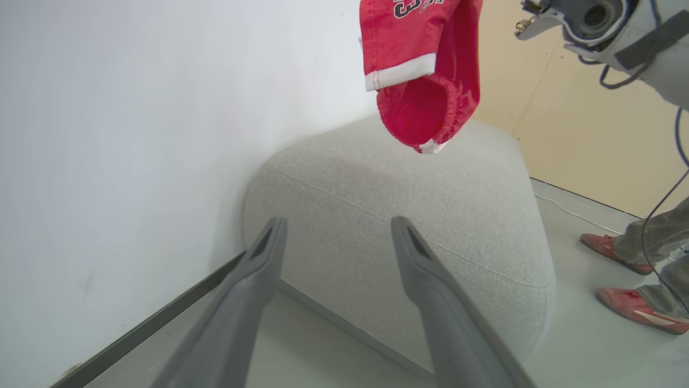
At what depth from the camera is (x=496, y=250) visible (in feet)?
1.234

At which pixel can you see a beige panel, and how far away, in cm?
(592, 134), 140.8 cm

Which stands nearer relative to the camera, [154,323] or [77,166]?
[77,166]

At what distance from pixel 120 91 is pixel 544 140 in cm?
191.3

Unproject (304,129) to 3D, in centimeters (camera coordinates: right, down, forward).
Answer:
(-10.1, -14.7, 67.4)

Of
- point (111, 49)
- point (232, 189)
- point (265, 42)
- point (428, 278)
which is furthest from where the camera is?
point (232, 189)

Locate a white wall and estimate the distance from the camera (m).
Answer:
(135,134), 0.337 m

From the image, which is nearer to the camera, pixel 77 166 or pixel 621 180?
pixel 77 166

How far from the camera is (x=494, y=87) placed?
1587 millimetres

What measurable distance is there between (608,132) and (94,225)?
207.8 cm

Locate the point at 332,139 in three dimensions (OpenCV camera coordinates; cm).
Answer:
(-2.8, -10.8, 59.8)

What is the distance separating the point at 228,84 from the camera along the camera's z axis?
42.6 centimetres

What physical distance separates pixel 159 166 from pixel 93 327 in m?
0.283

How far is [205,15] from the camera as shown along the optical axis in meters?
0.346

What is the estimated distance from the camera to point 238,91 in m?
0.449

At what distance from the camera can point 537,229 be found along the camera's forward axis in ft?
1.457

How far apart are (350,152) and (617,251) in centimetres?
120.4

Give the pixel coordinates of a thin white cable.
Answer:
(570, 213)

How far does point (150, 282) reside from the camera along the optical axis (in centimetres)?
46.1

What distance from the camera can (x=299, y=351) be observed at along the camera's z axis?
1.764 ft
